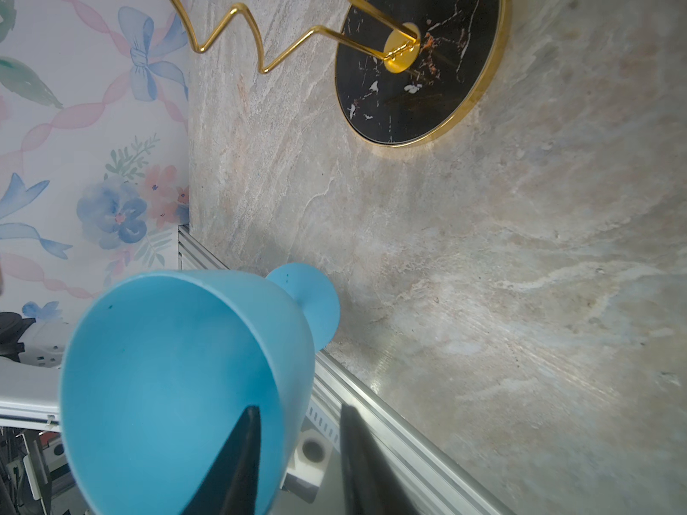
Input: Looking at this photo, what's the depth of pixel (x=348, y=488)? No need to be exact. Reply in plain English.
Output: Close to 8 cm.
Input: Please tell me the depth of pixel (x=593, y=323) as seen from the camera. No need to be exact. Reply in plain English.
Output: Looks like 25 cm.
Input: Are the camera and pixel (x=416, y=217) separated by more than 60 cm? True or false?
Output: False.
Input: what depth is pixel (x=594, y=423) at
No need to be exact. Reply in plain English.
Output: The depth is 26 cm.
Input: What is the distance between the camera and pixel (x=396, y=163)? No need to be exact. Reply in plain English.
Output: The camera is 31 cm from pixel (x=396, y=163).
